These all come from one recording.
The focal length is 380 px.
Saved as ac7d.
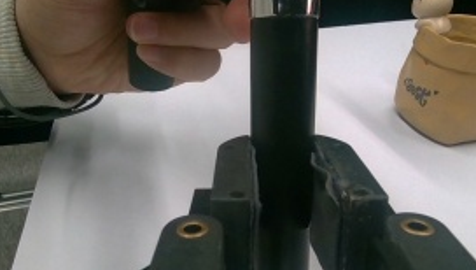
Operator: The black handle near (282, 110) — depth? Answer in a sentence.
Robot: The estimated depth of the black handle near (282, 110) from the camera is 0.080 meters.
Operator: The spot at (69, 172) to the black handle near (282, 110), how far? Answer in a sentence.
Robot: From the spot at (69, 172) to the black handle near (282, 110) it is 0.217 meters.
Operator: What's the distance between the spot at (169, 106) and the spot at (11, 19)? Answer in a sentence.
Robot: The vector from the spot at (169, 106) to the spot at (11, 19) has a length of 0.151 meters.
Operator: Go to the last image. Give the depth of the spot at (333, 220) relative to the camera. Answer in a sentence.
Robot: The distance from the camera to the spot at (333, 220) is 0.076 meters.
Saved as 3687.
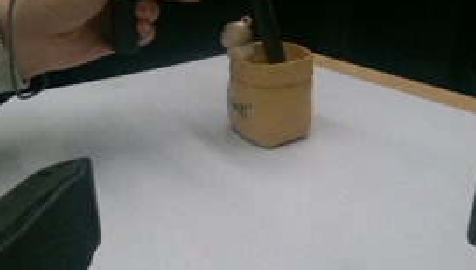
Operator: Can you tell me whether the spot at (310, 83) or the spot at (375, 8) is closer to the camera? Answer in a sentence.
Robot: Between the spot at (375, 8) and the spot at (310, 83), the nearer to the camera turns out to be the spot at (310, 83).
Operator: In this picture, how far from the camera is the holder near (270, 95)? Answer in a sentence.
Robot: Relative to the camera, the holder near (270, 95) sits at a depth of 0.319 meters.
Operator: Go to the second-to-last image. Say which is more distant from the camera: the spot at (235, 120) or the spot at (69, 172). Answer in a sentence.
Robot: Of the spot at (235, 120) and the spot at (69, 172), the one with the larger depth is the spot at (235, 120).
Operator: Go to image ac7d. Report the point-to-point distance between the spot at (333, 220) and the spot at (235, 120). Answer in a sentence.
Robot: The spot at (333, 220) and the spot at (235, 120) are 0.244 meters apart.
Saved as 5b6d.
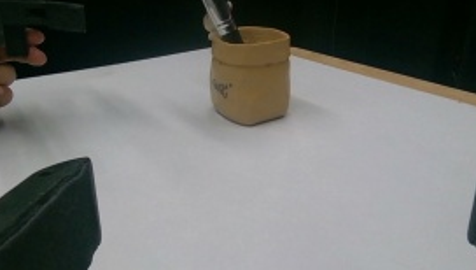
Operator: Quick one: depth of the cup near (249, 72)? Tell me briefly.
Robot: The cup near (249, 72) sits 0.339 meters from the camera.
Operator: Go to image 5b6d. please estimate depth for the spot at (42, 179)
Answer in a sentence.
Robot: The picture puts the spot at (42, 179) at a depth of 0.079 meters.
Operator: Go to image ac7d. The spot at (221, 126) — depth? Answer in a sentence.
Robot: Measured from the camera, the spot at (221, 126) is 0.307 meters away.
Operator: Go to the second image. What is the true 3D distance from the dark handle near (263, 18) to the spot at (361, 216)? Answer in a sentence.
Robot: The spot at (361, 216) lies at a distance from the dark handle near (263, 18) of about 0.177 meters.
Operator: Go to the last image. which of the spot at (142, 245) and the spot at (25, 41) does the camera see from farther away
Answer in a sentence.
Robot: Of the pair the spot at (142, 245) and the spot at (25, 41), the one farther out is the spot at (25, 41).
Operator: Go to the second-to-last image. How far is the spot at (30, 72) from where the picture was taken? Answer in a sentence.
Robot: Along the camera's viewing axis, the spot at (30, 72) is 0.321 meters out.
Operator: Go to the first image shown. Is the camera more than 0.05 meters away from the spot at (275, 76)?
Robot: yep
